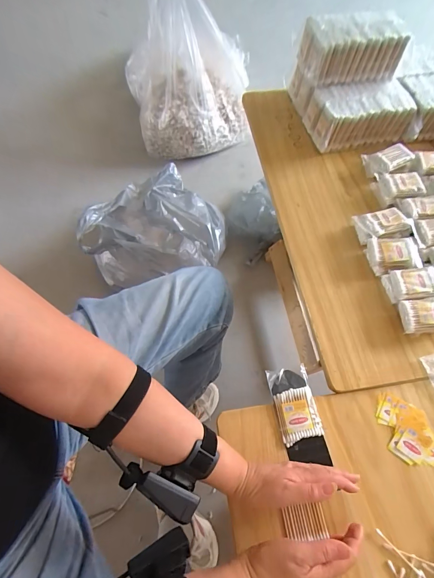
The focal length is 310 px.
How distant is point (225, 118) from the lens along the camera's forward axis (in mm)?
1448

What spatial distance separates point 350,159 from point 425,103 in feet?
0.617

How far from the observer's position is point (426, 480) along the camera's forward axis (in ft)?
1.302

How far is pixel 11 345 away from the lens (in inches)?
9.22

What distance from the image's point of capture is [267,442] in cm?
42.8

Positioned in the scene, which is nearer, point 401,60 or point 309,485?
point 309,485

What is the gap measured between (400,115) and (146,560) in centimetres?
92.3

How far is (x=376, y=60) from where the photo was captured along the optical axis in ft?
2.413

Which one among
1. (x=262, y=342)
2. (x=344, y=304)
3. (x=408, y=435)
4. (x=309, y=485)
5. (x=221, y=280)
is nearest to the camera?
(x=309, y=485)

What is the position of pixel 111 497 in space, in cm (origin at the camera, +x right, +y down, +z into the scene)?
(-29.5, 58.8, 80.0)

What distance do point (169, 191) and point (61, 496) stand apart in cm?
96.3

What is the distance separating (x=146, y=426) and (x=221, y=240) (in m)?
0.926

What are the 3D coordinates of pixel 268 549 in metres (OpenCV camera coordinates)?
(0.057, 0.290, 0.303)

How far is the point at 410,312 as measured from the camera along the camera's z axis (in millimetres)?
496

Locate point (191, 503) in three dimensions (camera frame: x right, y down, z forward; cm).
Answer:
(-2.9, 24.3, 31.6)

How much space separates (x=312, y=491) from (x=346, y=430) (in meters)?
0.144

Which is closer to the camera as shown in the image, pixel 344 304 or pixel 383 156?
pixel 344 304

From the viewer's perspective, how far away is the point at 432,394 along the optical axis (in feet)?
1.493

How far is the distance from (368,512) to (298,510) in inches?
3.71

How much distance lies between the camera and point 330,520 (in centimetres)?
37.3

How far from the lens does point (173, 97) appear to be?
1.364 meters

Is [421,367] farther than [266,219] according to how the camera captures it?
No

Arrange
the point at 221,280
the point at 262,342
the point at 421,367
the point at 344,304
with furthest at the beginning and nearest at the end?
the point at 262,342
the point at 221,280
the point at 344,304
the point at 421,367
